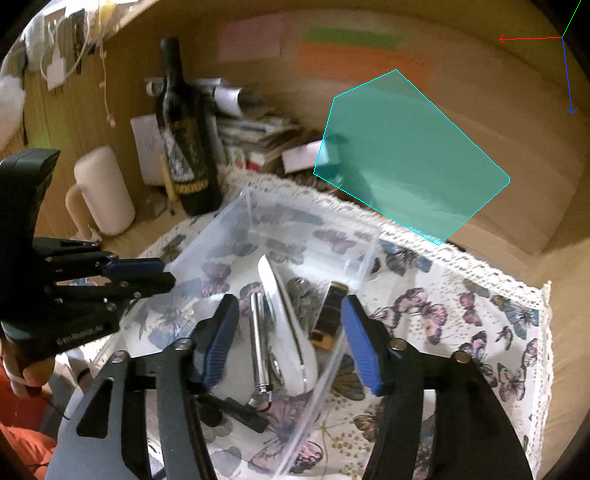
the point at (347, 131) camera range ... 0.324 meters.
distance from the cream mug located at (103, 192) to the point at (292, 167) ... 0.313 meters.
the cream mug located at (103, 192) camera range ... 0.272 meters.
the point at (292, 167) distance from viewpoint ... 0.330 meters.
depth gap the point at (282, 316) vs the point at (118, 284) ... 0.073 meters.
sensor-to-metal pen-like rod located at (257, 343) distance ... 0.193 meters.
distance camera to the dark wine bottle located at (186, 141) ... 0.265 meters.
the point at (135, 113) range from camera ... 0.298 meters.
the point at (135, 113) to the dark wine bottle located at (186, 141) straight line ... 0.181 meters.
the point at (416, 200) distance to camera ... 0.331 meters.
